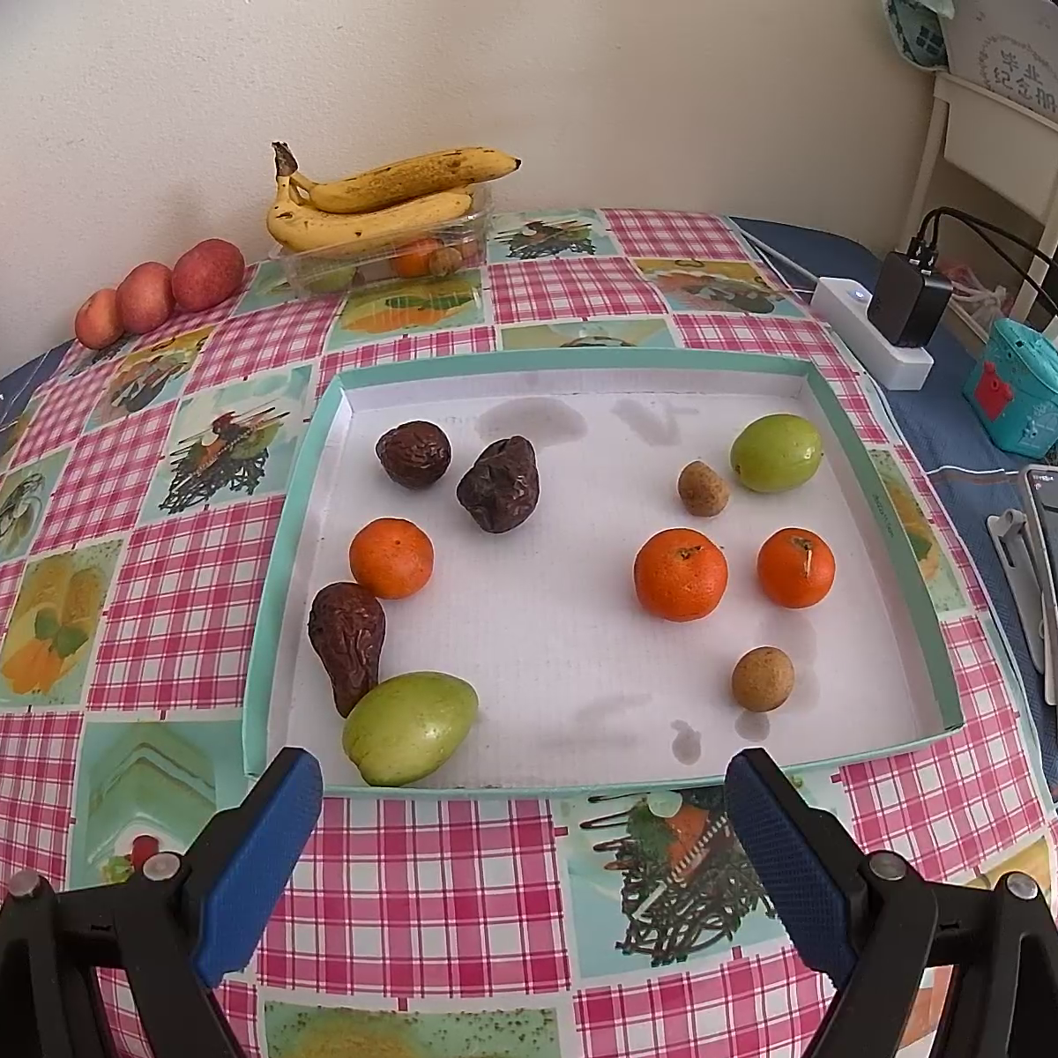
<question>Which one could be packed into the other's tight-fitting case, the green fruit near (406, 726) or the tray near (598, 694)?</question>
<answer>the green fruit</answer>
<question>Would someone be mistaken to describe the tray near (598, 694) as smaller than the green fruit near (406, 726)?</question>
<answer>yes</answer>
